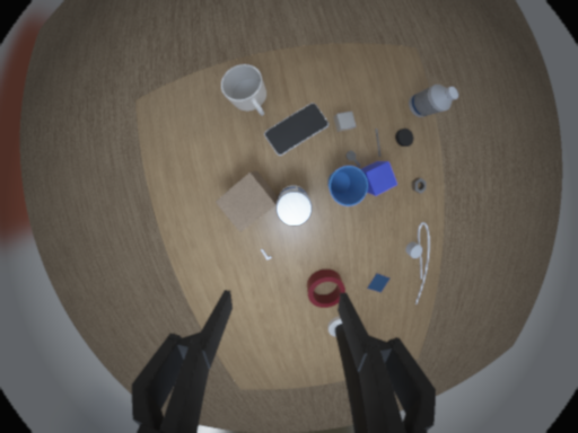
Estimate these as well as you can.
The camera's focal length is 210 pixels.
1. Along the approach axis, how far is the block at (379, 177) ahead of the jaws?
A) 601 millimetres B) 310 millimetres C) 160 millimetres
B
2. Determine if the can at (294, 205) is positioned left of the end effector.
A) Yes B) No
B
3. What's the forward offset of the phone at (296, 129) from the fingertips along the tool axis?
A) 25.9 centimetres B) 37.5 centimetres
B
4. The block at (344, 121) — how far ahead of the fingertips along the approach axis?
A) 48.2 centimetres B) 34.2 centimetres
B
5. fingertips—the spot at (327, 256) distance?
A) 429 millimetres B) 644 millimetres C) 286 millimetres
A
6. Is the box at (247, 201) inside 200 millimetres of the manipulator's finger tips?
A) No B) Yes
A
